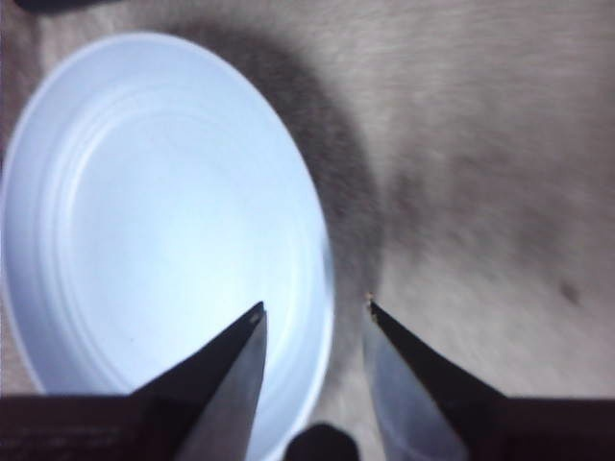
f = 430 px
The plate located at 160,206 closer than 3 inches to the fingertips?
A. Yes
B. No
B
